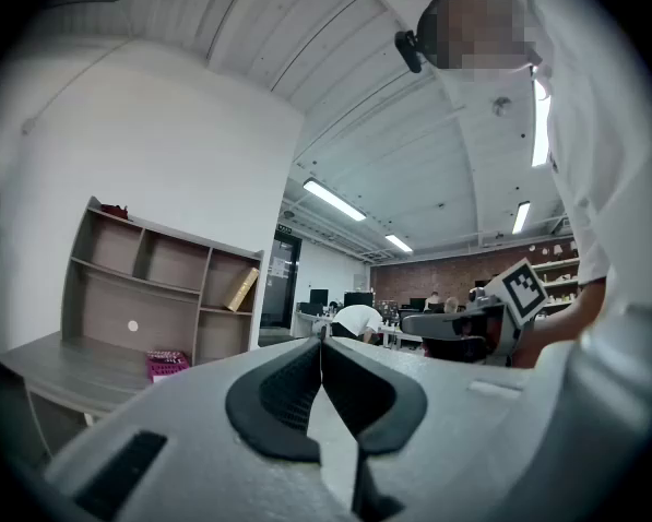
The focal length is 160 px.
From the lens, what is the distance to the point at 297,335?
150.86 inches

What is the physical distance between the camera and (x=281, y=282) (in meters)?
4.026

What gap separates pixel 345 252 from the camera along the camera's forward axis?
5.479 meters

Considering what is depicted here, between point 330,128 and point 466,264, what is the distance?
5.254 m

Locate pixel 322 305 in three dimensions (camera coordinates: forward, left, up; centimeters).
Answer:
(342.4, 6.7, -93.9)

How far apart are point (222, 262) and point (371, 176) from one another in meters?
2.381

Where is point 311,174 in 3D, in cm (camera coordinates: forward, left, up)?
(238.8, 21.7, 135.9)

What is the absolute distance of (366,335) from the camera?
5.730ft

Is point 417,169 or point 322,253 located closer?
point 417,169

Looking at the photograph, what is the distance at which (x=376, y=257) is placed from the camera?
227.77 inches

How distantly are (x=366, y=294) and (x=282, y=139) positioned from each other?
8.225ft

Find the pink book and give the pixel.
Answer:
[166,362]

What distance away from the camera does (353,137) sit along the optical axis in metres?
1.700

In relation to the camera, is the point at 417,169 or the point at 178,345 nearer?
the point at 178,345

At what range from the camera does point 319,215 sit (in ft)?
11.523

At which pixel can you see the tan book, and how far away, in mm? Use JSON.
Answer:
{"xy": [241, 289], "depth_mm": 708}

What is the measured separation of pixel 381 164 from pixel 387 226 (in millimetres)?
1979

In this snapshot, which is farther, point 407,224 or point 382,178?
point 407,224

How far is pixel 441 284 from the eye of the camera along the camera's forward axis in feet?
14.987
